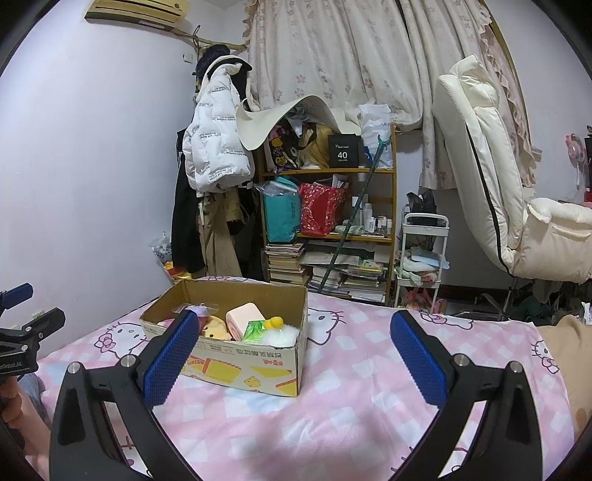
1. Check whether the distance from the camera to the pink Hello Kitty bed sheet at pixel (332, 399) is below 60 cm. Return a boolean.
true
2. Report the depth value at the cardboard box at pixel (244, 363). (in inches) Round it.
approx. 10 in
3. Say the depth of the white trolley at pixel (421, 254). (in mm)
approx. 926 mm
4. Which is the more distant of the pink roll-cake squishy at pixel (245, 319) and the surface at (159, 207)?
the surface at (159, 207)
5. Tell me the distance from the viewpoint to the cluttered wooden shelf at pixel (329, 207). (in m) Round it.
approx. 1.08 m
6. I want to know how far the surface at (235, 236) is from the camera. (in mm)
approx. 1279 mm
